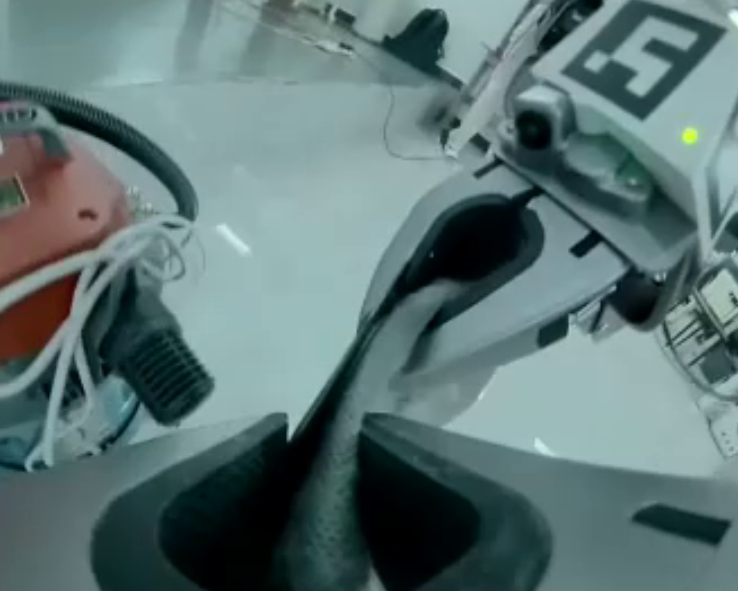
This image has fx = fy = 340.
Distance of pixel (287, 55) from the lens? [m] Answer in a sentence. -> Pixel (287, 55) appears at a camera distance of 1.050 m.
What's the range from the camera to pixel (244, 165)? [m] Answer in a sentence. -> Pixel (244, 165) lies at roughly 0.950 m from the camera.
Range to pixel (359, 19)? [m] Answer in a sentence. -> Pixel (359, 19) is at a depth of 2.229 m.
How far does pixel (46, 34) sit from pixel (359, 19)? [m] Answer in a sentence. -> Pixel (359, 19) and pixel (46, 34) are 2.494 m apart.
